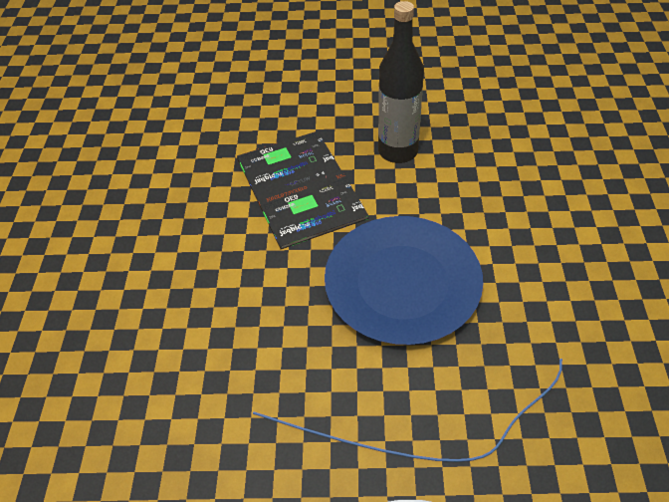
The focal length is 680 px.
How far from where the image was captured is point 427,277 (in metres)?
1.09

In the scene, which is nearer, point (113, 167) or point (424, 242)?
point (424, 242)

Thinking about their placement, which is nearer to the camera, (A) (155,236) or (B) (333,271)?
(B) (333,271)

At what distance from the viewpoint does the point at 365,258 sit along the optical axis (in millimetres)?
1122

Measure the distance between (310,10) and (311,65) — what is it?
20.9cm

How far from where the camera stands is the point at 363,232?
1.14m

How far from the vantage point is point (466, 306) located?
104.2 cm

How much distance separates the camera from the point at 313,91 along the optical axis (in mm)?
1404

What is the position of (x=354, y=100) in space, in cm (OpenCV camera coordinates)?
(4.2, -30.8, 138.1)

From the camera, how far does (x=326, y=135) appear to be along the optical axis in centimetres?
131.8

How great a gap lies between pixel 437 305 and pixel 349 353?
0.16 m

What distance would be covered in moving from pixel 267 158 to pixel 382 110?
0.24 meters

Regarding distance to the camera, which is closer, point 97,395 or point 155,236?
point 97,395

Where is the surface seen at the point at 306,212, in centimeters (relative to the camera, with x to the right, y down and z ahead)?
(-4.9, -6.7, 118.4)

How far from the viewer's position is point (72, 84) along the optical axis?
4.754 ft

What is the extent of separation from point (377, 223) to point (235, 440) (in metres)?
0.43

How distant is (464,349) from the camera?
1013 mm
